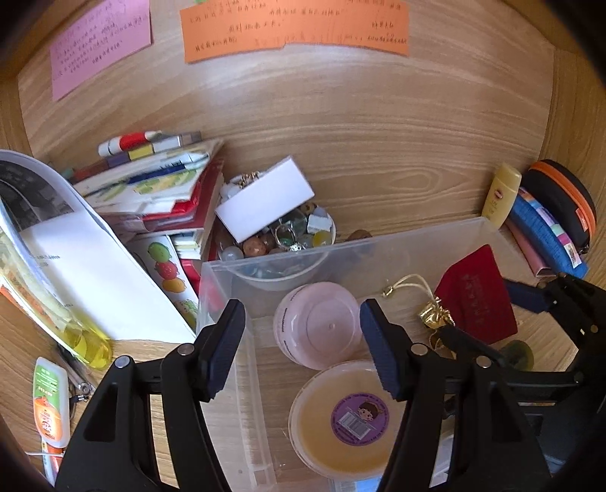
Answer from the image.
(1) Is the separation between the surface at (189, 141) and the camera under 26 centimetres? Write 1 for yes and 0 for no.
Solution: 1
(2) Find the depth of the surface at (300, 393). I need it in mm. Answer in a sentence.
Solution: The estimated depth of the surface at (300, 393) from the camera is 96 millimetres.
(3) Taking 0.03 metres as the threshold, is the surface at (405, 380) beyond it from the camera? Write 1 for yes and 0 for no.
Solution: 1
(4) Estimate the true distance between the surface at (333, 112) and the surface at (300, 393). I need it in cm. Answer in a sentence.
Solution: The surface at (333, 112) and the surface at (300, 393) sit about 22.3 centimetres from each other.
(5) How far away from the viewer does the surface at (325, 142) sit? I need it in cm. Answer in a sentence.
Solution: From the viewpoint of this photo, the surface at (325, 142) is 21.4 centimetres away.
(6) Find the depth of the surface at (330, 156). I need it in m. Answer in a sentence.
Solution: Along the camera's viewing axis, the surface at (330, 156) is 0.224 metres out.
